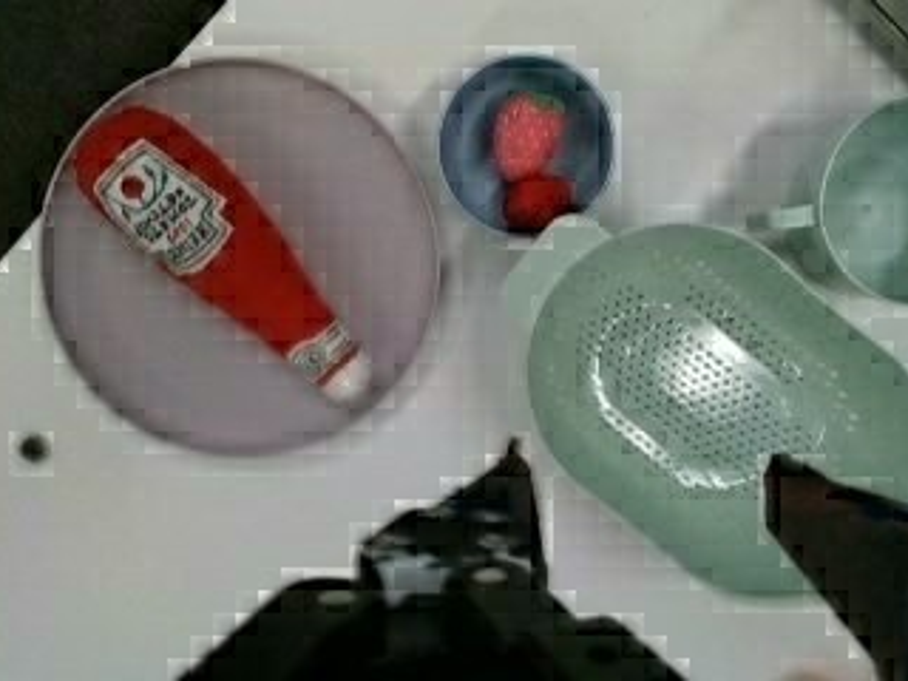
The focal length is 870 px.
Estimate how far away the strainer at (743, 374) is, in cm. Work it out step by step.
Physical span ≈ 16.7 cm
Edges: (625, 515), (814, 292)
Apparent span = sqrt((814 - 625)^2 + (515 - 292)^2) = 292 px
Distance = focal length * physical span / apparent span = 870 * 16.7 / 292 = 49.8 cm
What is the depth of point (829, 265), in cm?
53.7
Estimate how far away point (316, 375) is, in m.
0.540
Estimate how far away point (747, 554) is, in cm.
50.3
